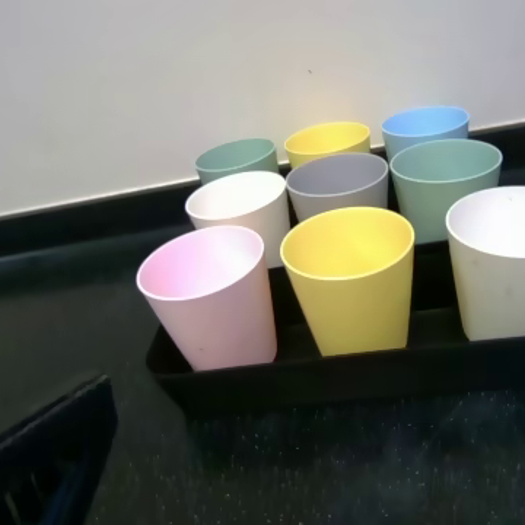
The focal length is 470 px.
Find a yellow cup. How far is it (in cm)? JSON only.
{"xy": [347, 248], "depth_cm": 30.1}
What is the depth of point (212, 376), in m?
0.26
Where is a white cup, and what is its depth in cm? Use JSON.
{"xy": [519, 226], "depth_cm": 28.2}
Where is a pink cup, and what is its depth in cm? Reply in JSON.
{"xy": [201, 277], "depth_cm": 30.0}
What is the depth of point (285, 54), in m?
0.43
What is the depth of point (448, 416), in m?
0.26
